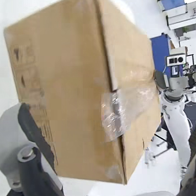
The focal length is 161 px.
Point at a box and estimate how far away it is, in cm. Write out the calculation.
Pixel: (71, 78)
Endpoints: (51, 4), (134, 169)
Size in pixels = √((134 - 51)² + (169 - 4)²) = 185 px
Real size ≈ 23.8 cm
Depth = focal length · real size / size in pixels = 161 · 23.8 / 185 = 20.7 cm
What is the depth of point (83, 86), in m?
0.19
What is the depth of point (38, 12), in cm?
20.0
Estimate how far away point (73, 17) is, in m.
0.18
